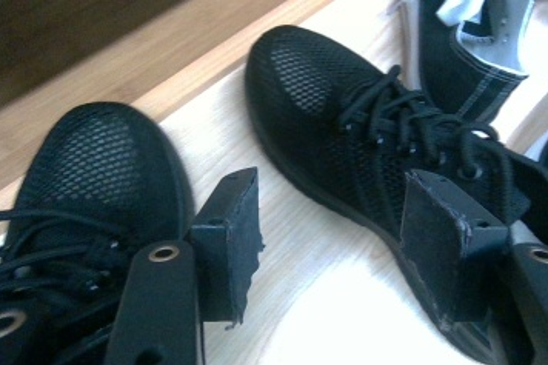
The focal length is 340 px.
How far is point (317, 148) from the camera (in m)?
0.202
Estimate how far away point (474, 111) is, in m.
0.228
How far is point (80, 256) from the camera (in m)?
0.149
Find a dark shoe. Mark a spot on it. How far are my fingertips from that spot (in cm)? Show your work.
Where the fingertips would meet: at (330, 207), depth ≈ 11.4 cm
Dark shoe: at (464, 66), depth ≈ 22.1 cm
Forward = object depth − fingertip depth = 22.1 − 11.4 = 10.7 cm
Right of the fingertips ≈ 9.8 cm
Down from the fingertips ≈ -8.6 cm
Distance = √(forward² + right² + down²) = √(10.7² + 9.8² + (-8.6)²) = 16.9 cm
